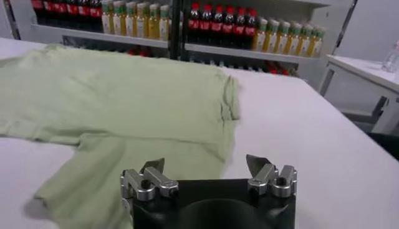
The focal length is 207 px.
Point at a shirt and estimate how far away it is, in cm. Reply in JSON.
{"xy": [125, 93], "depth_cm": 42.6}
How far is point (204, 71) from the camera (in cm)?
60.6
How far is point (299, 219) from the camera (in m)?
0.22
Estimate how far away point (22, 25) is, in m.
1.28
